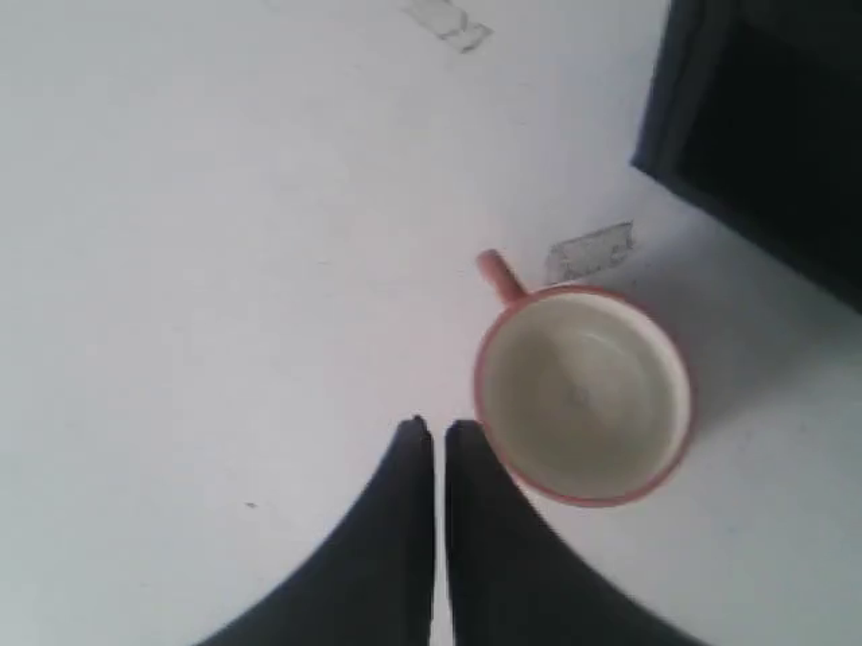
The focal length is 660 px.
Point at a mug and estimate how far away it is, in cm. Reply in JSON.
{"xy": [585, 403], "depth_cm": 31.4}
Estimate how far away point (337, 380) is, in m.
0.37
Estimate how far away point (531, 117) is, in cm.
37.6
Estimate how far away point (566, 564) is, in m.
0.07
